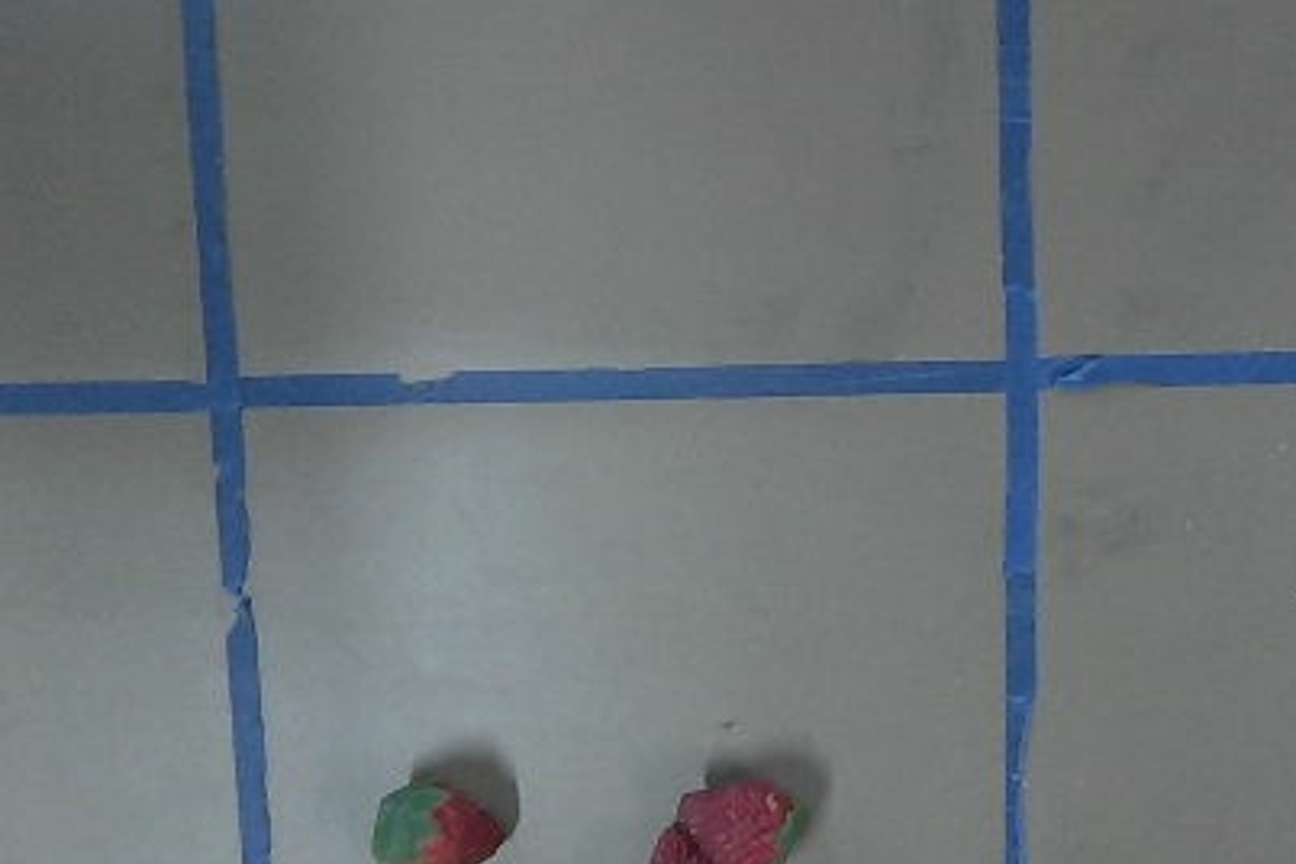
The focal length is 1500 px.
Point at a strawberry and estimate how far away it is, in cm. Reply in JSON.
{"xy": [433, 830], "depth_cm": 44.8}
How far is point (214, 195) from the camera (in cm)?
45.2
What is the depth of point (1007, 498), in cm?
46.4
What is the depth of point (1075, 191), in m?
0.45
